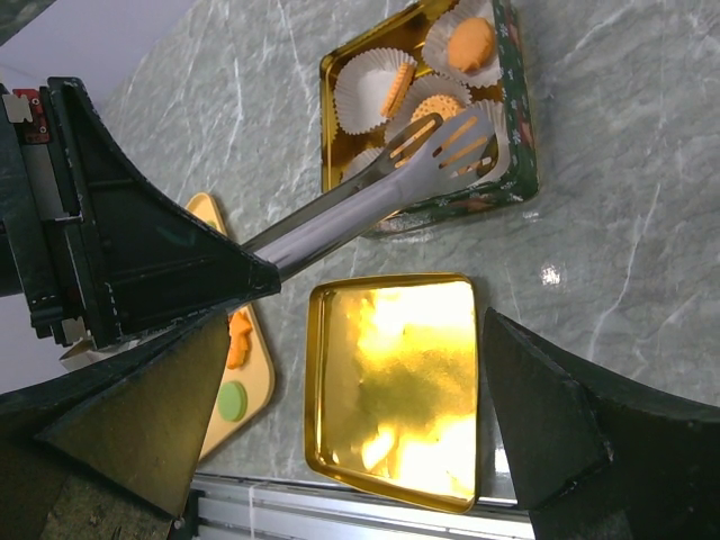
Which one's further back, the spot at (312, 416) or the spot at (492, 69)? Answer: The spot at (312, 416)
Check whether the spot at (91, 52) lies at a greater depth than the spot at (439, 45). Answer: Yes
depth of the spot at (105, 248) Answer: Around 17.4 cm
